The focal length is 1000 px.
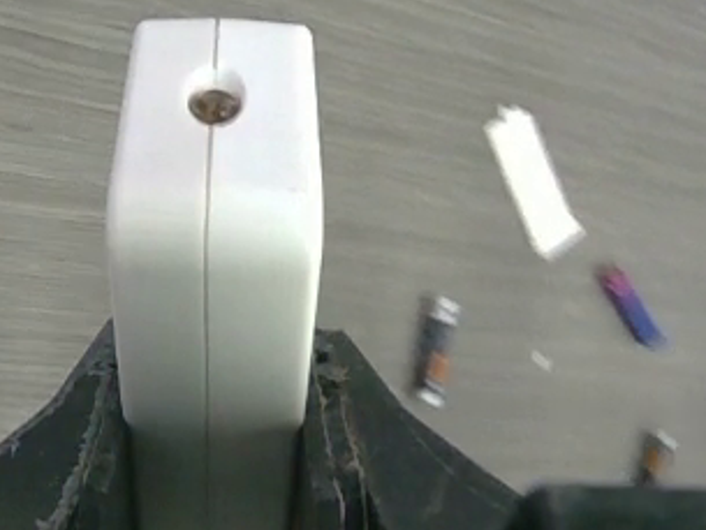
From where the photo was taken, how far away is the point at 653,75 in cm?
49.5

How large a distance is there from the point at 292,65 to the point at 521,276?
350mm

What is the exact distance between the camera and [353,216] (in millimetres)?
388

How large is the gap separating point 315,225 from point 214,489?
39 millimetres

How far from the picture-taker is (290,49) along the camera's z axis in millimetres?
104

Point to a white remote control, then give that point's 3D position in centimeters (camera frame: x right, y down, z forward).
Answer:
(214, 193), at (-1.3, -0.7, 9.2)

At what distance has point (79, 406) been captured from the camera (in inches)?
4.12

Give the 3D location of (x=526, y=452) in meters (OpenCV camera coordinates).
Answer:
(0.073, 0.080, 0.446)

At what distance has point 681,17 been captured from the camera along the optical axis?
1.665ft

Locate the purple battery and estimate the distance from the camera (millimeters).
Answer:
[630,306], 474 millimeters

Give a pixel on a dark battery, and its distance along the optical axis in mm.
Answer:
(436, 348), 410 mm

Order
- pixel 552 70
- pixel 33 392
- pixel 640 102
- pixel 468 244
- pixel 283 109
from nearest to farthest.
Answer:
pixel 283 109, pixel 33 392, pixel 468 244, pixel 552 70, pixel 640 102

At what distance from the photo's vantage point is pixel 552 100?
45.3 centimetres

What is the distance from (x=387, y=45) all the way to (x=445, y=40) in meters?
0.031

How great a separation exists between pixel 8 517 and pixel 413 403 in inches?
13.30

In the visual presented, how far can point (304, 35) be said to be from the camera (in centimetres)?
10.7

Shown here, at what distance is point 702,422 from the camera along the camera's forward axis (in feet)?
1.700

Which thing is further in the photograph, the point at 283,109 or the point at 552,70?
the point at 552,70

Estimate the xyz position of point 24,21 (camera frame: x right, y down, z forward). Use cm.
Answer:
(-10.6, -7.8, 31.0)

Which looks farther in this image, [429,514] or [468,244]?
[468,244]
